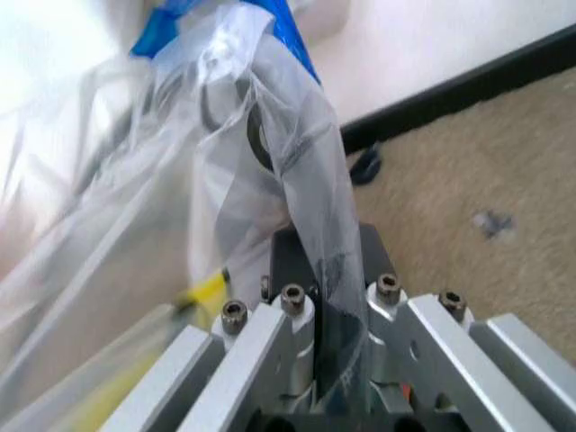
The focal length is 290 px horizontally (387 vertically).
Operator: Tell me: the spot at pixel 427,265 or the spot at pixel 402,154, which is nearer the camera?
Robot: The spot at pixel 427,265
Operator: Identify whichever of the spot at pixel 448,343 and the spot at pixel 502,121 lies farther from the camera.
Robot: The spot at pixel 502,121
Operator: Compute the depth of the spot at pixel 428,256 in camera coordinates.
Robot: About 15.5 inches
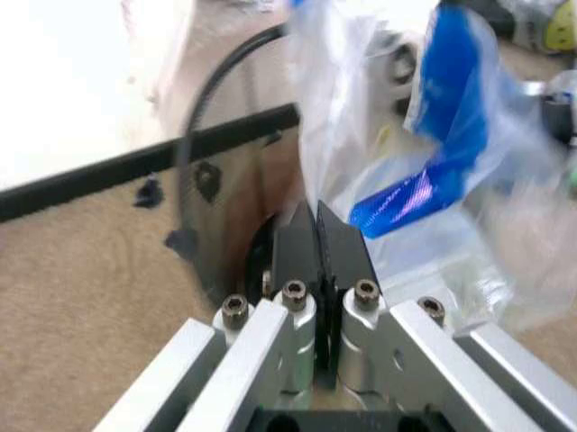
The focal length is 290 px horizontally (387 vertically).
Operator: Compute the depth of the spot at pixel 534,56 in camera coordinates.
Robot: About 32.6 inches
